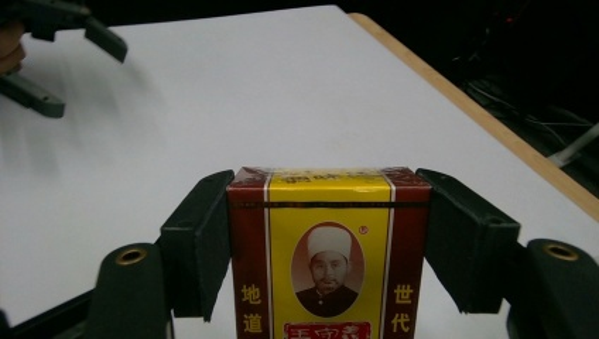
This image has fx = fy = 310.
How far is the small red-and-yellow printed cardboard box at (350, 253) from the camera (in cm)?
8.6
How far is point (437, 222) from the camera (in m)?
0.08
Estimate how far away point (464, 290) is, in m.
0.07
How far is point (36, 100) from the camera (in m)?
0.24
